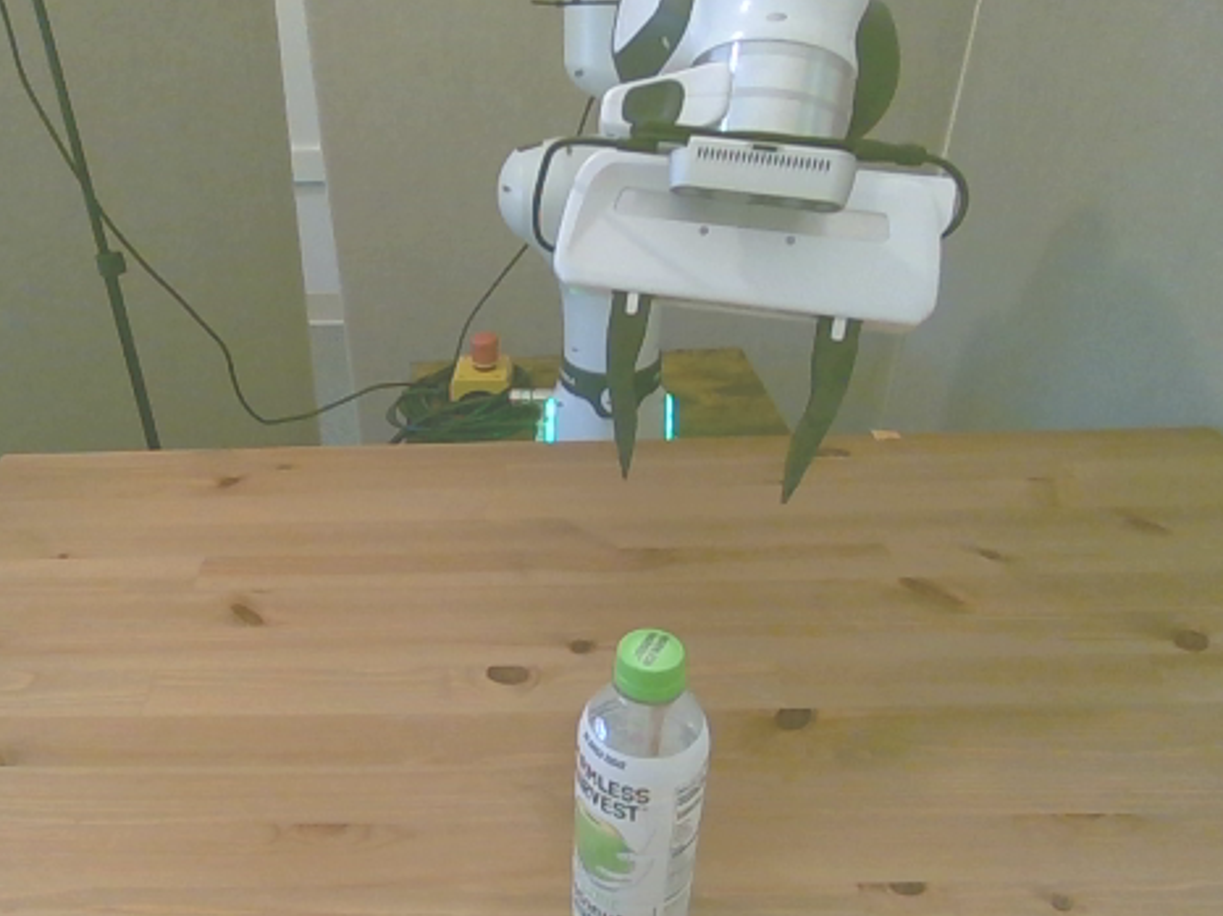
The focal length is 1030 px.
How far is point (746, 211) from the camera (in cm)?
54.9
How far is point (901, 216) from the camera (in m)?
0.532
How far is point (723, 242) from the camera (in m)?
0.549
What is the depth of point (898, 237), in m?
0.533
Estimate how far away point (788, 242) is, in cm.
54.3
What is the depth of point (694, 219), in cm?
55.1
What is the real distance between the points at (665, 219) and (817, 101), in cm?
9.2
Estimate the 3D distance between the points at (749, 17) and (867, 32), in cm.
13.8
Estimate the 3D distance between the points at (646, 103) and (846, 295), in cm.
14.5
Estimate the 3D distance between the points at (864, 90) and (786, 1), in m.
0.133
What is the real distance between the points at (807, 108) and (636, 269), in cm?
11.3
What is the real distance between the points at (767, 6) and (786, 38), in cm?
2.1
